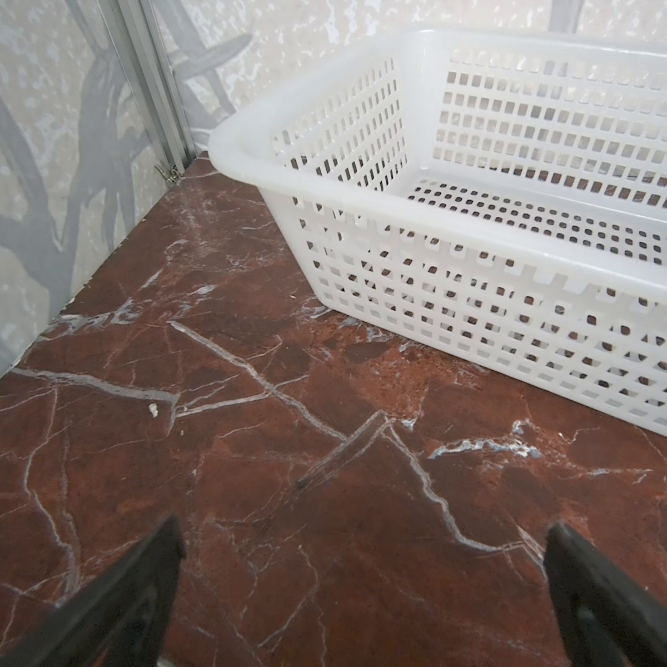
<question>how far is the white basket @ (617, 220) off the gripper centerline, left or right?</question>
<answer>8.5 in right</answer>
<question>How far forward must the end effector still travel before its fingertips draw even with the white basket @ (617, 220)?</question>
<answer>~9.9 in</answer>
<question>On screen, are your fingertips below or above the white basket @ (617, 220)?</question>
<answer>below</answer>
